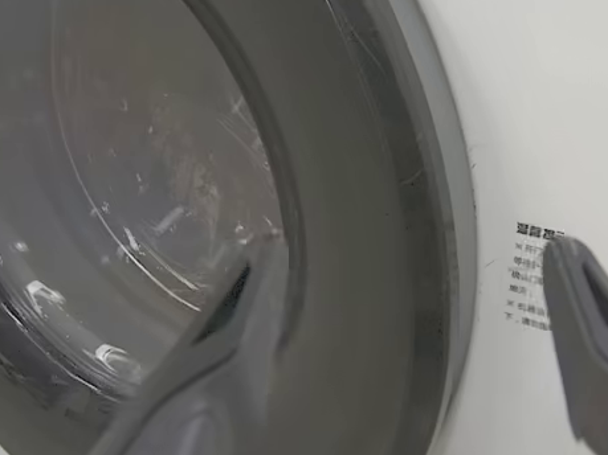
Prompt: How far is pixel <0, 266> from me, looking through this camera in cm? Digits only.
Response: 49.6

Prompt: Estimate how far from the lens pixel <298, 24> is. Use cm. Digits only.
Response: 21.6

Prompt: What's the depth of pixel <417, 16> in this frame in cm? Digits only.
Response: 22.0

Prompt: distance camera pixel <241, 54>
Use cm. Digits only.
Response: 24.3

Prompt: What is the distance between the camera and pixel <526, 128> in cm? Digits only.
Response: 22.2

Prompt: Could you estimate how far pixel <272, 57> is from the camera in cm? Digits only.
Response: 23.1

